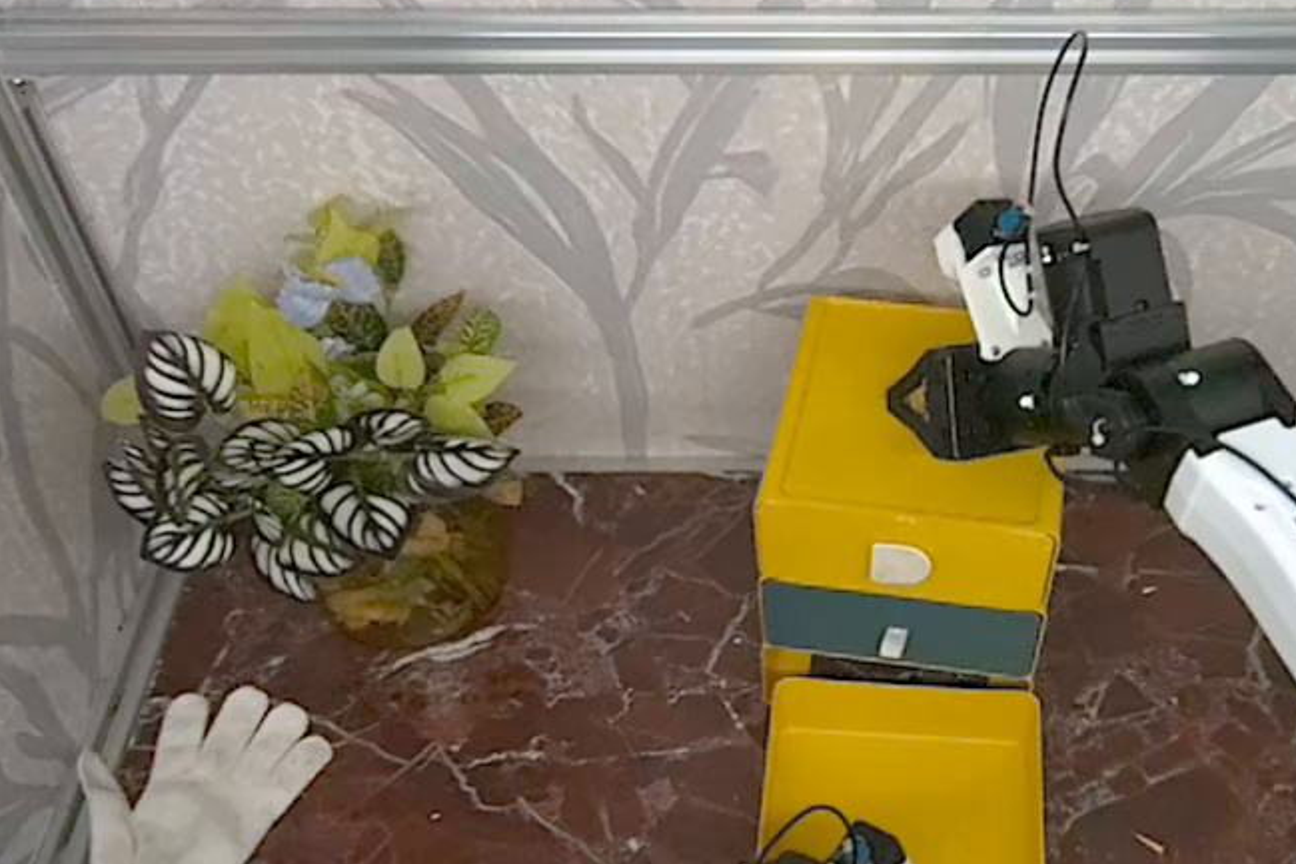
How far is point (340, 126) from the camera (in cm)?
103.3
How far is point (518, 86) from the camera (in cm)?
100.9
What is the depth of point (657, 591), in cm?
115.5
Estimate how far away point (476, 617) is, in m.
1.130
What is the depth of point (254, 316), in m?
0.979
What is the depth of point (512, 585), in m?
1.158
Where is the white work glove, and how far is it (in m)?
(224, 773), 1.034 m
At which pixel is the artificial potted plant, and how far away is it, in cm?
(338, 433), 88.1 cm
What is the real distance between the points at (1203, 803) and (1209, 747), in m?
0.046
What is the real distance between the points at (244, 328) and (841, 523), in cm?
42.2
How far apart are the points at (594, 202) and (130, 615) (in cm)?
51.2
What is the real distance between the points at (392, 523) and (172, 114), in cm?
34.5
